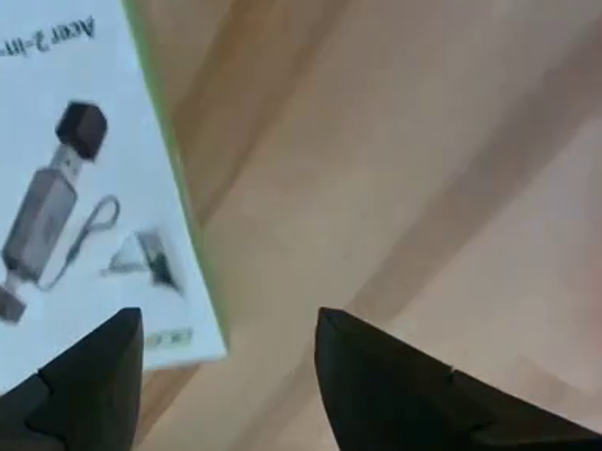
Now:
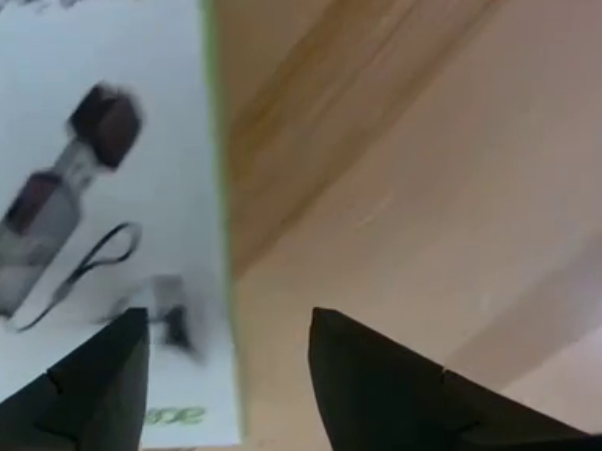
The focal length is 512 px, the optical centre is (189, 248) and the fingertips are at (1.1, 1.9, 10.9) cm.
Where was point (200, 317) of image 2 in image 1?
[176, 260]
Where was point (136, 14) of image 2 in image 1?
[89, 50]
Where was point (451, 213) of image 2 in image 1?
[362, 149]
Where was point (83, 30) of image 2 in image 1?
[55, 67]
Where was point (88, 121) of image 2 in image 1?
[69, 127]
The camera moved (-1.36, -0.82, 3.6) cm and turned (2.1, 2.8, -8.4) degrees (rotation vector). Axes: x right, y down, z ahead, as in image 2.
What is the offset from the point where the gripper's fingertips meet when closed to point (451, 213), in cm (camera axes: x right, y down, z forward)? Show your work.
Same point in image 1: (362, 149)
Lens distortion: small
With the camera's turn undone = (362, 149) rotated by (-2.1, -2.8, 8.4) degrees = (345, 194)
Disparity in x = 345 - 451 = -106 px
Pixels from centre = 345 - 189 = 156 px
Depth = (focal length * move right - pixels from centre * move ahead) / disparity = (512 * (-1.36) - 156 * 3.6) / (-106) = (-696.32 - 561.6) / (-106) = -1257.92 / (-106) = 11.9 cm
Right of the camera = (x - centre x) * depth / focal length = (451 - 189) * 11.9 / 512 = 6.1 cm
Down from the camera = (y - centre y) * depth / focal length = (213 - 248) * 11.9 / 512 = -0.8 cm
Offset = (right, down, depth) - fingertips = (6.1, -0.8, 11.9) - (1.1, 1.9, 10.9) = (5.0, -2.7, 1.0) cm
If I closed now, would that point be between the fingertips? no
